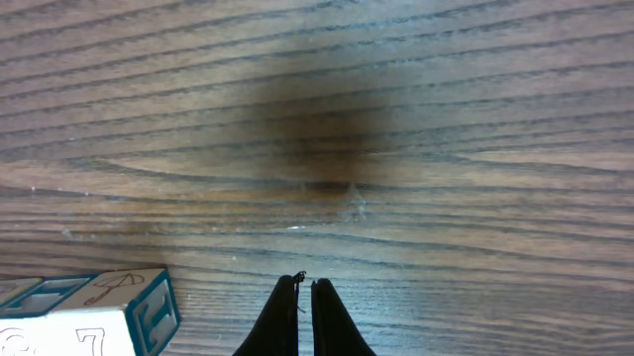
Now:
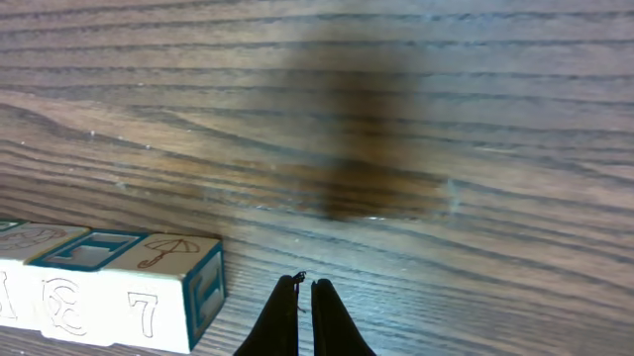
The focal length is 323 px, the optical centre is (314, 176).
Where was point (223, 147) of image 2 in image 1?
[154, 185]
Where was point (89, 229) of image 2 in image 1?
[41, 279]
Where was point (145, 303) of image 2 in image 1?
[93, 336]
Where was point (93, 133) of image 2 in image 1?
[33, 188]
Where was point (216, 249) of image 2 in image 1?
[162, 277]
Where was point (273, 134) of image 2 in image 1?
[196, 167]
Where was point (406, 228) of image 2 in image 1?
[326, 232]
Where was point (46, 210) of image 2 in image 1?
out of view
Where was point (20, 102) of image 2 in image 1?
out of view
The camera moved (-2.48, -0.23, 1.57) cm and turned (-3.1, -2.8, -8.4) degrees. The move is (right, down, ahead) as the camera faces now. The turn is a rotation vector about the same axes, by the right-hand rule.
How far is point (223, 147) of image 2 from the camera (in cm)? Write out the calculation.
Match in image 1: (154, 185)
Lens distortion: small
With the camera's turn undone = (154, 185) rotated by (3.1, 2.8, 8.4) degrees = (175, 146)
Shift in x = 175 - 223 = -48 px
Pixels from centre = 175 - 314 = -139 px
Depth = (focal length * move right - pixels from centre * move ahead) / shift = (323 * (-2.48) - (-139) * 1.57) / (-48) = (-801.04 - (-218.23)) / (-48) = -582.81 / (-48) = 12.1 cm
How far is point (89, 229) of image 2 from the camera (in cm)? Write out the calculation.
Match in image 1: (41, 279)
Lens distortion: small
With the camera's turn undone = (41, 279) rotated by (3.1, 2.8, 8.4) degrees = (60, 219)
Shift in x = 60 - 89 = -29 px
Pixels from centre = 60 - 314 = -254 px
Depth = (focal length * move right - pixels from centre * move ahead) / shift = (323 * (-2.48) - (-254) * 1.57) / (-29) = (-801.04 - (-398.78)) / (-29) = -402.26 / (-29) = 13.9 cm
